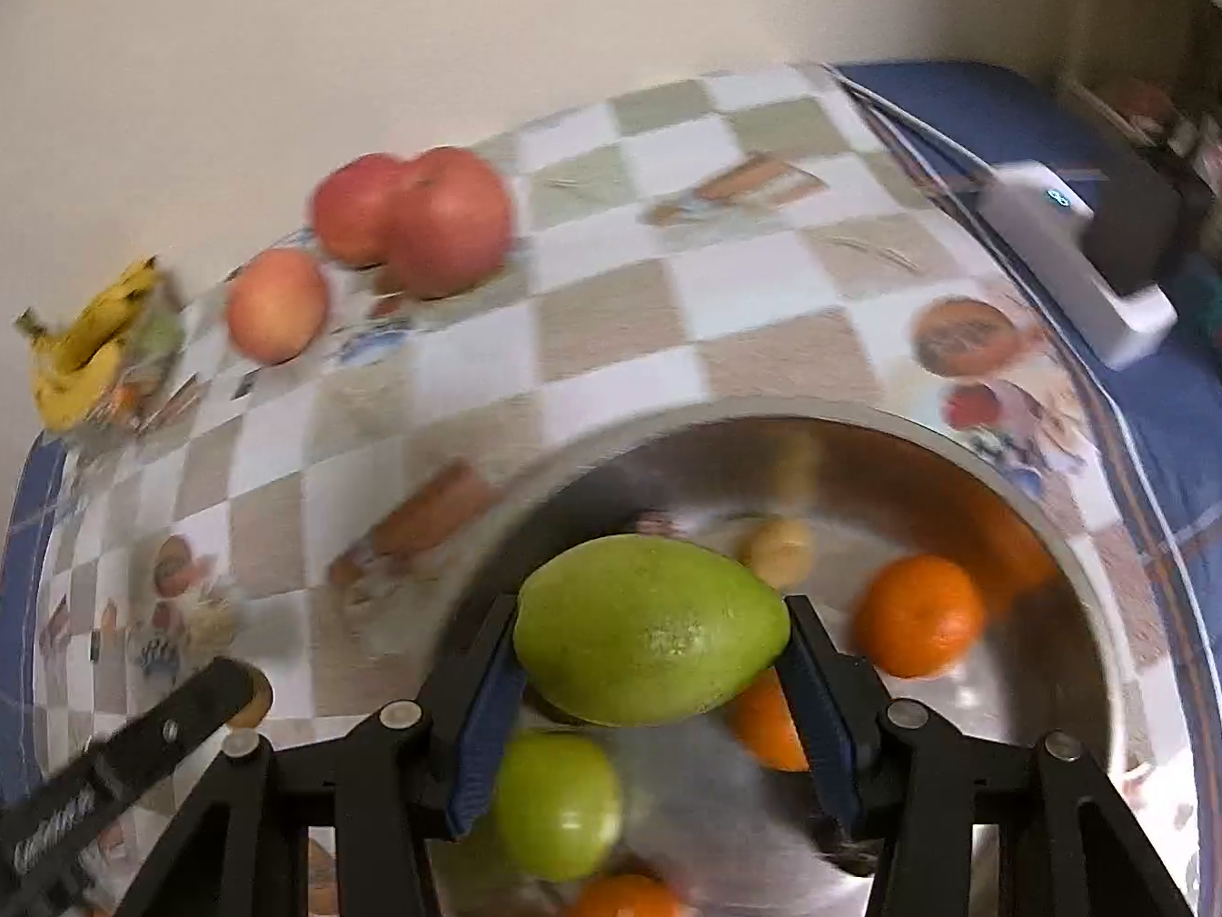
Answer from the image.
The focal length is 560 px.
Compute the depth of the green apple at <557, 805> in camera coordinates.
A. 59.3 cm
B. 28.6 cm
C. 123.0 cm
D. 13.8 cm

D

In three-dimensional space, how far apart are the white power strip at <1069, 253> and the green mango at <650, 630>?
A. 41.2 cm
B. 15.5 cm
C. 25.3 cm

C

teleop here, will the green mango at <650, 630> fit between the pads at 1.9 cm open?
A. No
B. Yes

A

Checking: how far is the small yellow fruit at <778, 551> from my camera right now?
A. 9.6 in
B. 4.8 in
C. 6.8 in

C

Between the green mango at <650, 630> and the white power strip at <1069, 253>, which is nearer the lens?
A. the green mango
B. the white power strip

A

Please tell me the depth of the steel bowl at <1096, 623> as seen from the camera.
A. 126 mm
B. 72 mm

A

